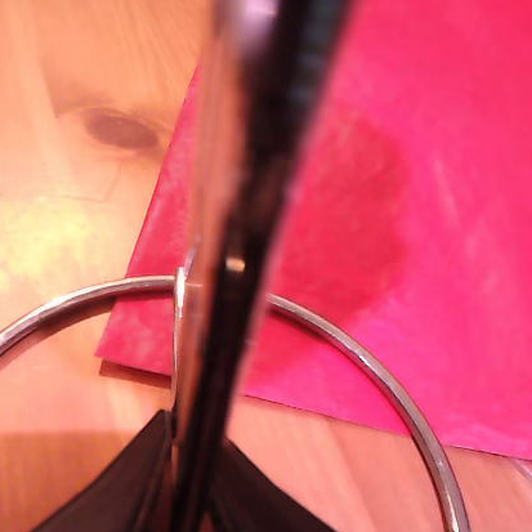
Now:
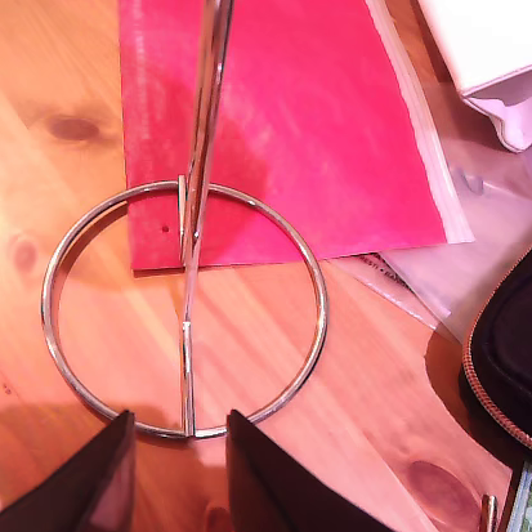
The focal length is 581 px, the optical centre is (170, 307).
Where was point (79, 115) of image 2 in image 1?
[136, 115]
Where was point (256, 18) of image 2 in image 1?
[438, 42]
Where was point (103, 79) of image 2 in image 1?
[188, 76]
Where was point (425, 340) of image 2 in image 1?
out of view
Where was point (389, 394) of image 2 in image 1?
out of view
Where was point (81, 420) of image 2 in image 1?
out of view
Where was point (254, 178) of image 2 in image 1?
[392, 268]
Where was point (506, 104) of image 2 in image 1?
out of view
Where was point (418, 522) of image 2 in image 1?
out of view
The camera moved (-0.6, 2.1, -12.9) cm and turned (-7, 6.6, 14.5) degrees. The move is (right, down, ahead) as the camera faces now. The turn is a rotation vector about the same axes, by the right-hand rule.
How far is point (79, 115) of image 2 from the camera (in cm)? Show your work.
Same point in image 1: (136, 115)
Lens distortion: small
Without the rotation = (136, 115) rotated by (7, -6.6, -14.5) degrees = (5, 53)
Shift in x = 5 - 79 = -74 px
Pixels from centre = 5 - 170 = -165 px
Depth = (focal length × move right - pixels from centre × move ahead) / shift = (581 × (-0.6) - (-165) × (-12.9)) / (-74) = (-348.6 - 2128.5) / (-74) = -2477.1 / (-74) = 33.5 cm
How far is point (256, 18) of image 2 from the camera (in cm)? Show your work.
Same point in image 1: (438, 42)
Lens distortion: small
Without the rotation = (438, 42) rotated by (7, -6.6, -14.5) degrees = (292, -90)
Shift in y = -90 - 18 = -108 px
Pixels from centre = -90 - 307 = -397 px
Depth = (focal length × move down - pixels from centre × move ahead) / shift = (581 × 2.1 - (-397) × (-12.9)) / (-108) = (1220.1 - 5121.3) / (-108) = -3901.2 / (-108) = 36.1 cm
